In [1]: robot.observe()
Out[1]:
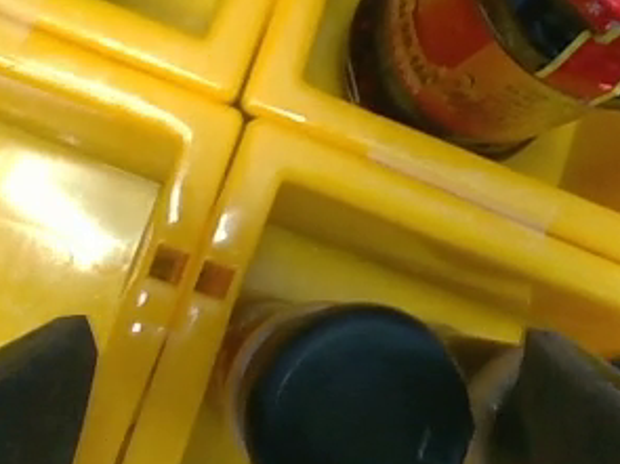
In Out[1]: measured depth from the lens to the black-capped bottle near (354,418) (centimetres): 13.9
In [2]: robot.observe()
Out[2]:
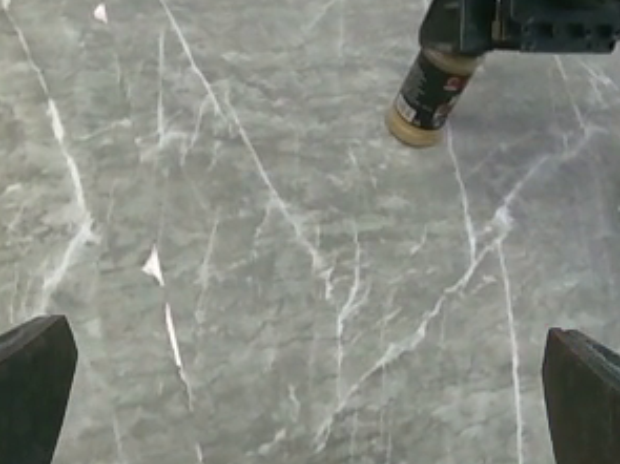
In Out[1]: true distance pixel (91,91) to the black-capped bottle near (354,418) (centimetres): 8.2
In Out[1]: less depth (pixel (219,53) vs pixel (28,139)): pixel (219,53)
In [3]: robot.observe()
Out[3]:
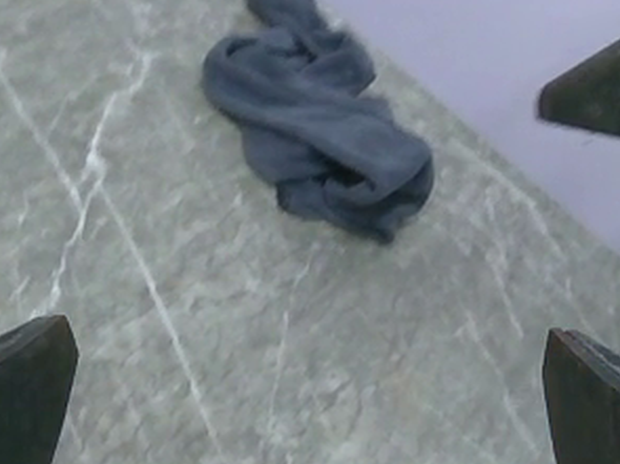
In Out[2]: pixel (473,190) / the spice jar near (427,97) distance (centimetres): 7.2
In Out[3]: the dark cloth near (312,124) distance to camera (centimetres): 62.6
